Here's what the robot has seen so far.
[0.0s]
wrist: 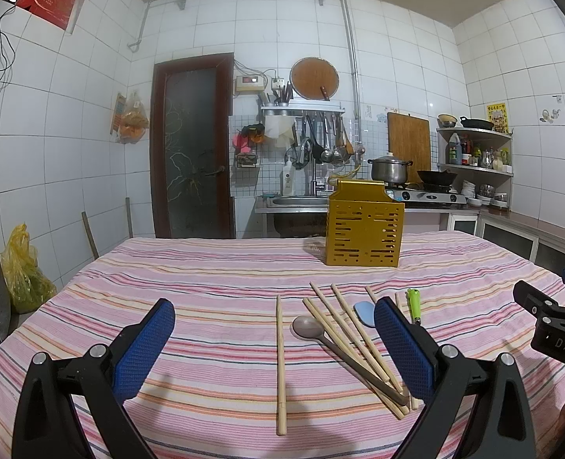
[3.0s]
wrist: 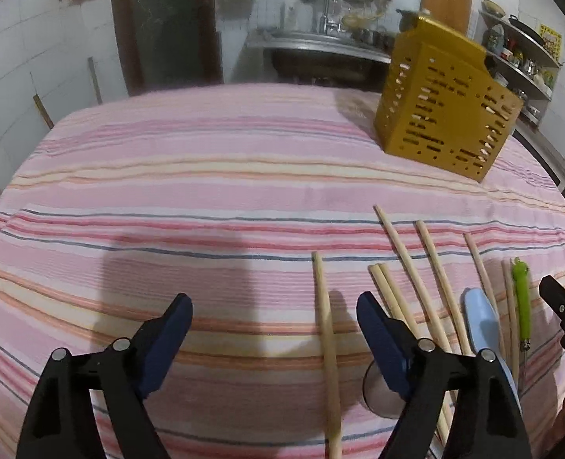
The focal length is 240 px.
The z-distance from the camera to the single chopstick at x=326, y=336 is 119 mm.
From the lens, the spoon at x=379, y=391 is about 92 mm away.
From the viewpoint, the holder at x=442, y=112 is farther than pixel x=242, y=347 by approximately 71 mm.
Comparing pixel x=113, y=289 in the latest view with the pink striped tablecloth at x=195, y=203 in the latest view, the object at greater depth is the pink striped tablecloth at x=195, y=203 in the latest view.
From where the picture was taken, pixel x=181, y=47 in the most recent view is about 1046 mm away.
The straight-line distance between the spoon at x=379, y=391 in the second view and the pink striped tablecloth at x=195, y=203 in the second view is 167 mm.
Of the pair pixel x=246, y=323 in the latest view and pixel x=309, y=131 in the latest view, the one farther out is pixel x=309, y=131 in the latest view.
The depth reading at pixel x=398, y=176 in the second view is 206 mm.
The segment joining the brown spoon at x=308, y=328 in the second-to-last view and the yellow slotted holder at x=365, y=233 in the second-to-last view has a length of 254 mm.
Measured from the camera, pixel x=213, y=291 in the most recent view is 130 mm away.
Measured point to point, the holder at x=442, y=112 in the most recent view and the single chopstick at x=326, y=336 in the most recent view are 231 mm apart.
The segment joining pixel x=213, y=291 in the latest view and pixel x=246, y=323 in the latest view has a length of 27 mm.
